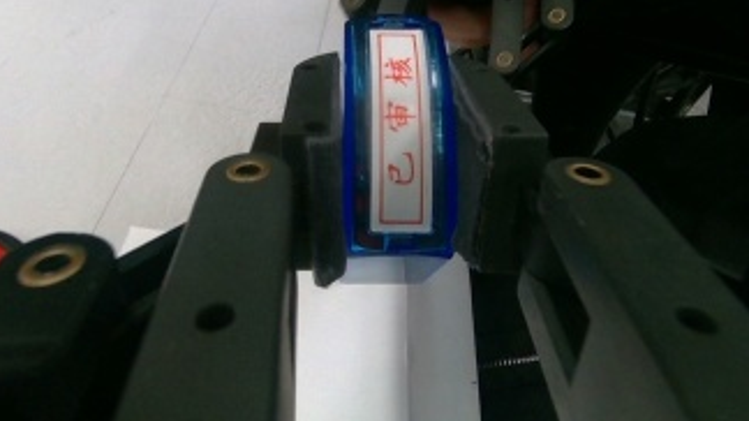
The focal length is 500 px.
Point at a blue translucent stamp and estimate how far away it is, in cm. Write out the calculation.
Location: (401, 144)
Opposite edges: (399, 17), (399, 253)
Apparent size = 253 - 17 = 236 px
True size ≈ 5.1 cm
Depth = focal length × true size / apparent size = 500 × 5.1 / 236 = 10.8 cm
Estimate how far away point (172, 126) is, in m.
0.315
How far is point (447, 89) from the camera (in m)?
0.103
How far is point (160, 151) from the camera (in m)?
0.299
